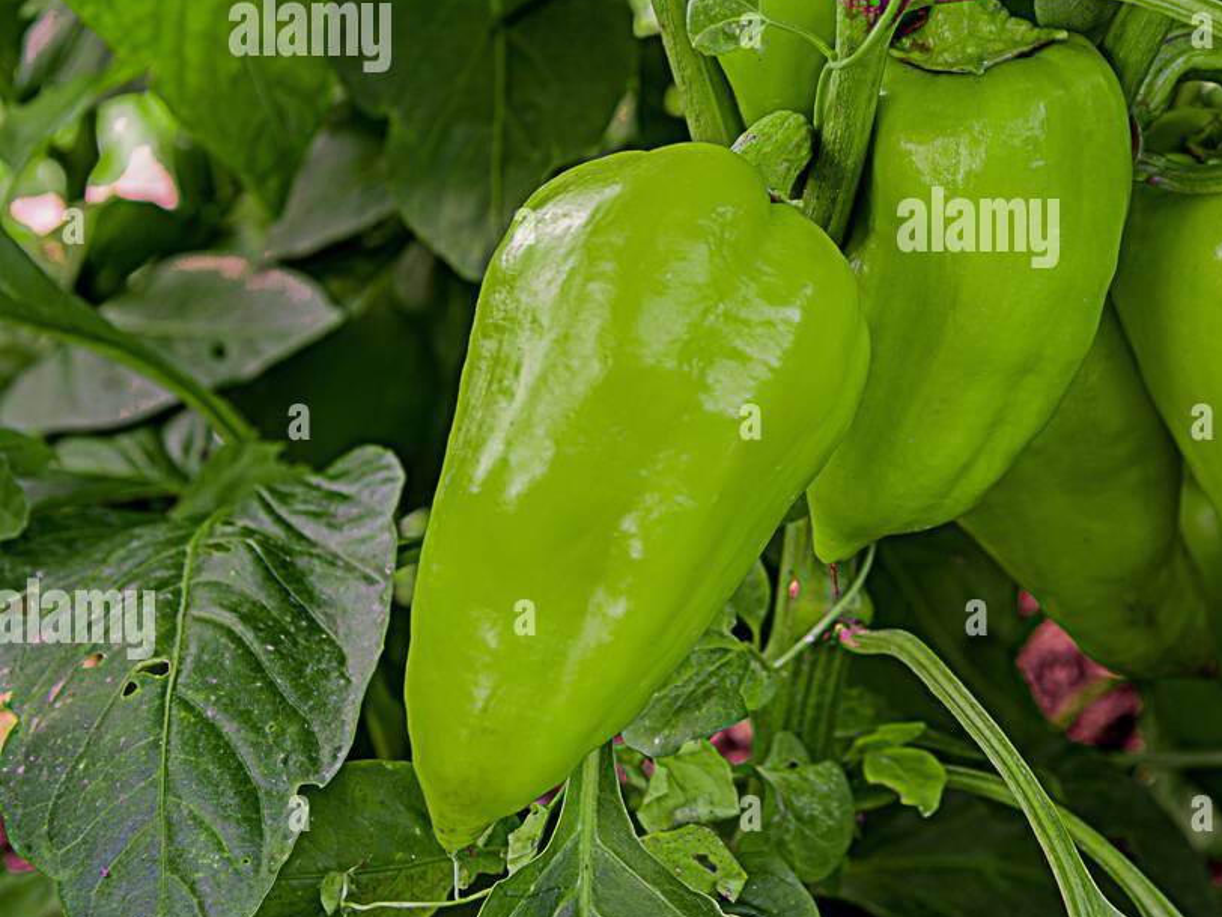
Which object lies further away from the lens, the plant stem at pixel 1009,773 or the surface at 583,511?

I think the plant stem at pixel 1009,773.

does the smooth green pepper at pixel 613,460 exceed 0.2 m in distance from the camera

yes

